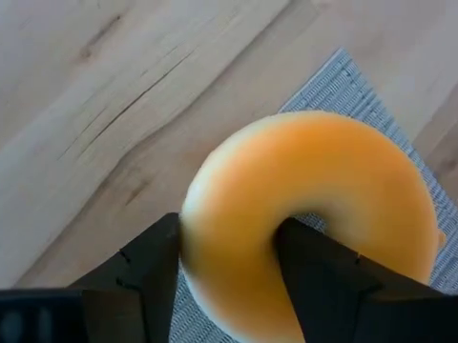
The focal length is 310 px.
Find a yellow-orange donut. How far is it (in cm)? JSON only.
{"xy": [316, 210], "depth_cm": 10.1}
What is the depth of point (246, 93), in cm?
12.5
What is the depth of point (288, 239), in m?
0.094
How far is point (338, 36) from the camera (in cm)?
13.4
